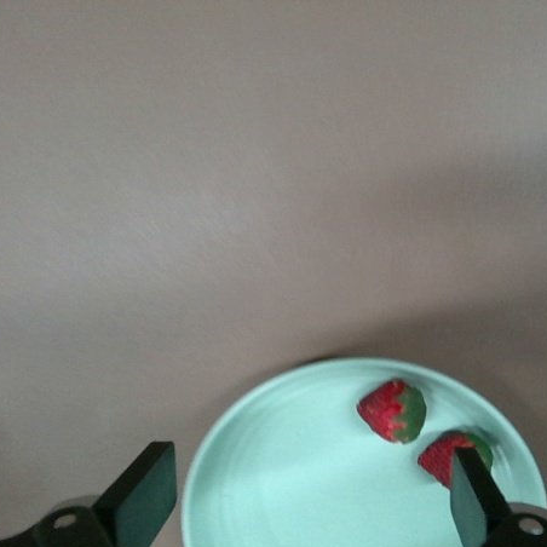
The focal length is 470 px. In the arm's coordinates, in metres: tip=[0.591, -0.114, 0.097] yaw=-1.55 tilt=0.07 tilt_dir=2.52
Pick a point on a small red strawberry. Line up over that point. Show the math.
Small red strawberry: at (392, 410)
Spot straight below the gripper: (332, 382)
Gap right in the image ≈ 0.032 m
Gap up in the image ≈ -0.010 m
Image right, in the arm's axes = (cos(yaw), sin(yaw)) = (cos(-1.55), sin(-1.55)) = (0.021, -1.000)
Image up, in the arm's axes = (-sin(yaw), cos(yaw)) = (1.000, 0.021)
Move = gap right · image right + gap up · image up = 0.032 · (0.021, -1.000) + (-0.010) · (1.000, 0.021) = (-0.009, -0.032) m
Target = tip + move = (0.591, -0.114) + (-0.009, -0.032) = (0.582, -0.146) m
Distance to move = √((-0.009)² + (-0.032)²) = 0.033 m
Lined up already (within 0.02 m)? 0.033 ≥ 0.02, so no
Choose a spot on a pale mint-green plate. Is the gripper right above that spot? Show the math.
Pale mint-green plate: at (298, 495)
Spot straight below the gripper: (332, 382)
Gap right in the image ≈ -0.024 m
Gap up in the image ≈ -0.074 m
Image right, in the arm's axes = (cos(yaw), sin(yaw)) = (cos(-1.55), sin(-1.55)) = (0.021, -1.000)
Image up, in the arm's axes = (-sin(yaw), cos(yaw)) = (1.000, 0.021)
Move = gap right · image right + gap up · image up = -0.024 · (0.021, -1.000) + (-0.074) · (1.000, 0.021) = (-0.075, 0.022) m
Target = tip + move = (0.591, -0.114) + (-0.075, 0.022) = (0.516, -0.092) m
Distance to move = √((-0.075)² + 0.022²) = 0.078 m
Lined up (within 0.02 m)? 0.078 ≥ 0.02, so no
